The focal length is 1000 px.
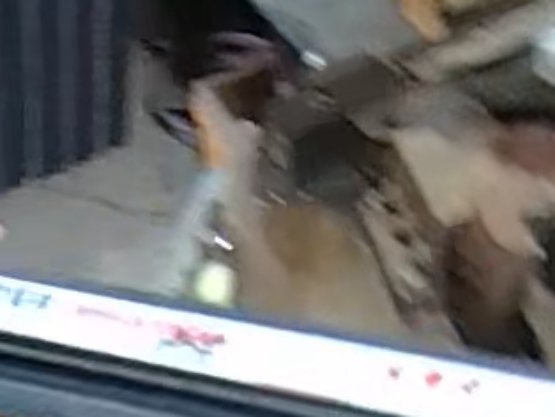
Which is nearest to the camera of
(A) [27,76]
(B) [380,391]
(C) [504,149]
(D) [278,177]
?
(B) [380,391]

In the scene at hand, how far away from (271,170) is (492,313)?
0.734 ft

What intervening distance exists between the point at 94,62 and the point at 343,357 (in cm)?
148.8

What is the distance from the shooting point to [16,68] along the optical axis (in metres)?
1.89

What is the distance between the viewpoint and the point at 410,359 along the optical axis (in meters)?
0.56

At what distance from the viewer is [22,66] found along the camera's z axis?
190.7 cm

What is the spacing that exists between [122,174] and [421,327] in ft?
4.87

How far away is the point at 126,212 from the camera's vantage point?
6.601 ft

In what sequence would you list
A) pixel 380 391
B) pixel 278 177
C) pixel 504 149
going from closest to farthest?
pixel 380 391, pixel 504 149, pixel 278 177

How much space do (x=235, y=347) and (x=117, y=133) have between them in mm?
1529

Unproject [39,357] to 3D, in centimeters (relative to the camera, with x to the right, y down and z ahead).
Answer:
(-14.3, 8.9, 61.0)

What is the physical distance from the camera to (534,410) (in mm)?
531

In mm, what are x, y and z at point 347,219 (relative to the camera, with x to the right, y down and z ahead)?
(50, 8, 707)

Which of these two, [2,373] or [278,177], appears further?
[278,177]

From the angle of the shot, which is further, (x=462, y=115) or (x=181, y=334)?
(x=462, y=115)

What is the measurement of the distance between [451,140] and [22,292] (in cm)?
28.6

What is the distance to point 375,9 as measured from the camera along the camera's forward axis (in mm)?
1202

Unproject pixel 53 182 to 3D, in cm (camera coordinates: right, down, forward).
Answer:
(-45.1, -5.3, 203.1)

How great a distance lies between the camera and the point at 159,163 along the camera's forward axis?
2088 millimetres

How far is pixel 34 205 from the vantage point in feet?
6.52

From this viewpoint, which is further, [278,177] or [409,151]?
[278,177]

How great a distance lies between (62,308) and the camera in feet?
1.97

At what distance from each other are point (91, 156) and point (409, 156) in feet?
4.97
